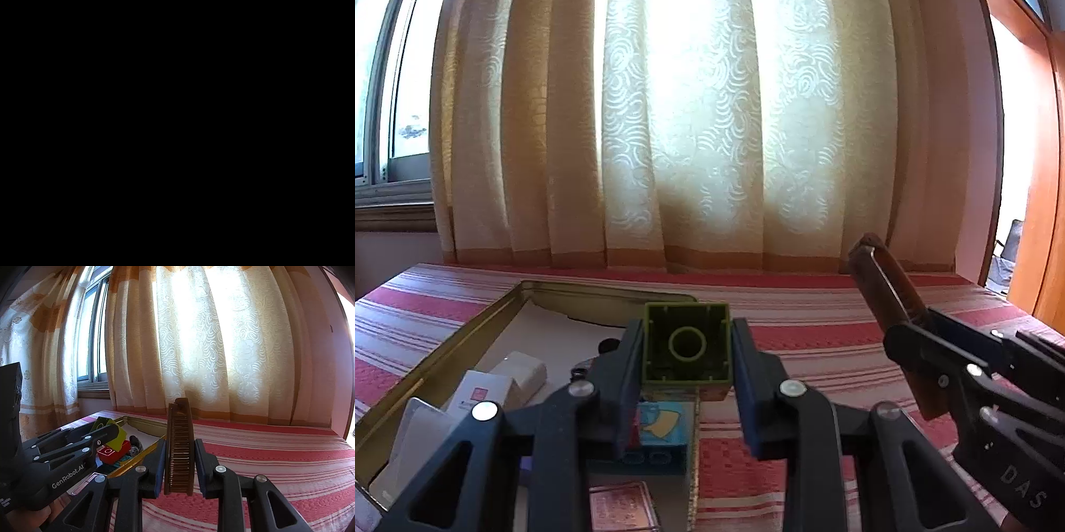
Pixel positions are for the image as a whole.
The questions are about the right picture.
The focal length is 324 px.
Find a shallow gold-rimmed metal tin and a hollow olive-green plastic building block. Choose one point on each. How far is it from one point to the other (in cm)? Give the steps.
Shallow gold-rimmed metal tin: at (484, 318), depth ≈ 25.1 cm
Hollow olive-green plastic building block: at (687, 343), depth ≈ 11.3 cm
Difference in the image plane ≈ 18.8 cm
Depth difference = 25.1 − 11.3 = 13.8 cm
Total distance = √(difference in the image plane² + depth difference²) = √(18.8² + 13.8²) = 23.3 cm
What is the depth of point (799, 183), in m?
0.492
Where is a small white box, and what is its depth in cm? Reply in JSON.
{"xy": [522, 374], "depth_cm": 21.0}
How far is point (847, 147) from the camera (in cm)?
50.8
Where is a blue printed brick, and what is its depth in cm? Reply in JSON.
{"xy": [661, 432], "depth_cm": 16.1}
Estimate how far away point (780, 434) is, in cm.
6.6
